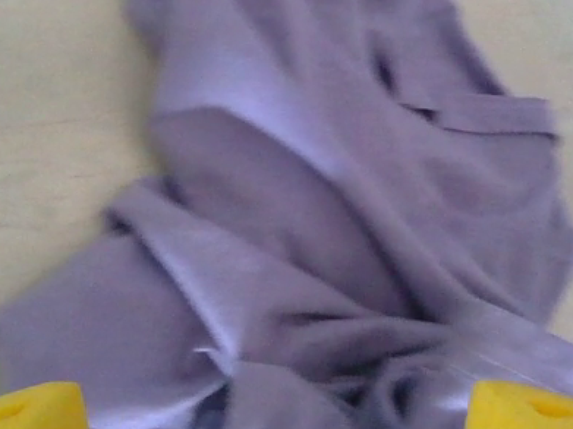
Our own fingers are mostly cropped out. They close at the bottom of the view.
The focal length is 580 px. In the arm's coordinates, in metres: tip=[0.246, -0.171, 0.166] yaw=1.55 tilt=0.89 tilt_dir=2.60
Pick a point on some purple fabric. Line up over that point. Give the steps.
Purple fabric: pixel (353, 248)
Going straight down, the gripper lands at: (91, 389)
Error right in the image ≈ 0.097 m
Error up in the image ≈ 0.053 m
Image right, in the arm's axes = (cos(yaw), sin(yaw)) = (cos(1.55), sin(1.55)) = (0.021, 1.000)
Image up, in the arm's axes = (-sin(yaw), cos(yaw)) = (-1.000, 0.021)
Move = error right · image right + error up · image up = 0.097 · (0.021, 1.000) + 0.053 · (-1.000, 0.021) = (-0.051, 0.098) m
Goal = tip + move = (0.246, -0.171) + (-0.051, 0.098) = (0.195, -0.073) m
Distance to move = √((-0.051)² + 0.098²) = 0.110 m
Lined up already (within 0.02 m)? 0.110 ≥ 0.02, so no
